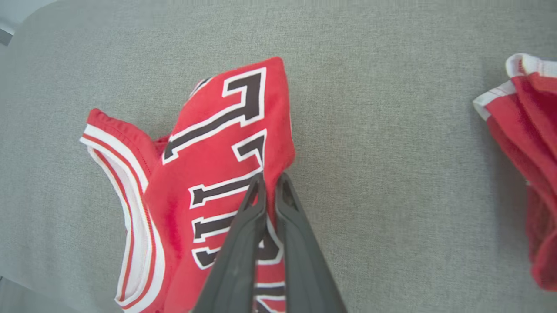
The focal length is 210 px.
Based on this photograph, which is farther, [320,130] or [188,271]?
[320,130]

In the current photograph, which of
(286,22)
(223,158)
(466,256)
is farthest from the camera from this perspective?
(286,22)

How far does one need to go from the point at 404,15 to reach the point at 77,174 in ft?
1.278

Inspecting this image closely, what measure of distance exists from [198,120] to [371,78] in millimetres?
156

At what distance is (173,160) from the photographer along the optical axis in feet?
0.372

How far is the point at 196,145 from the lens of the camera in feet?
0.360

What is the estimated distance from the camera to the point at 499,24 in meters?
0.181

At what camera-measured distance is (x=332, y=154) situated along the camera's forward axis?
183 mm

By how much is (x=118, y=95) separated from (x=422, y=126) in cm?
31.6

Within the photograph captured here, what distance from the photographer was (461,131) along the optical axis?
16.8 centimetres

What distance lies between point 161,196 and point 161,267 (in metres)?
0.062

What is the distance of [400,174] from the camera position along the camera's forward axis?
0.170m

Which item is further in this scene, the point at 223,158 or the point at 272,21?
the point at 272,21

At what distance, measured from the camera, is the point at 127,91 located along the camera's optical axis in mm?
242

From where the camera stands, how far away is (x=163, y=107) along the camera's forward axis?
22.6 centimetres

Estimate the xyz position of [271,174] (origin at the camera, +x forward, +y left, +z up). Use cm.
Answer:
(9.4, 0.3, -0.8)

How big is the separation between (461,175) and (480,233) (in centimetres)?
4.5

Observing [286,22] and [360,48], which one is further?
[286,22]

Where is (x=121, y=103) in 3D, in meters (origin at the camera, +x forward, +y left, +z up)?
(0.240, 0.179, 0.059)

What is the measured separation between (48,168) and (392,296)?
0.400 metres

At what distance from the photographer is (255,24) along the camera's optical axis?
0.228 meters

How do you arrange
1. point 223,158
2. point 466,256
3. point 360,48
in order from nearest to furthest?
point 223,158 < point 466,256 < point 360,48

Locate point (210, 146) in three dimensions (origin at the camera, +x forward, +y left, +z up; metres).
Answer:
(0.108, 0.034, 0.004)
